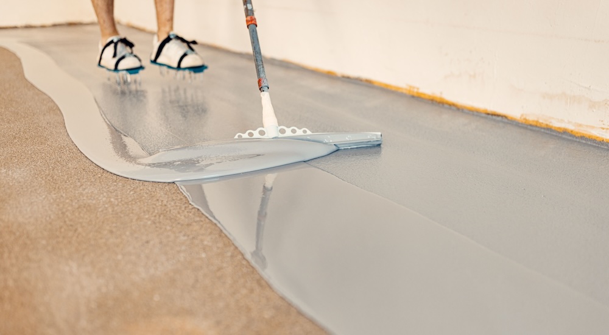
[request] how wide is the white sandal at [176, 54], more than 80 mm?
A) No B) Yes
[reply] B) Yes
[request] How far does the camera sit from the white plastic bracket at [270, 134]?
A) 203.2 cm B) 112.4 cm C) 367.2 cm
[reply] A) 203.2 cm
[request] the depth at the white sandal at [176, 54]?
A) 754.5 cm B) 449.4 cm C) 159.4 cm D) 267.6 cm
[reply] D) 267.6 cm
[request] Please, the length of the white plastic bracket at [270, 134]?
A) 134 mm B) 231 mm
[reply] B) 231 mm
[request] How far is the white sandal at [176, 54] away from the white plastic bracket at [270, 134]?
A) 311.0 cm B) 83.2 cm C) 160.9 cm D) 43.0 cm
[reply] B) 83.2 cm
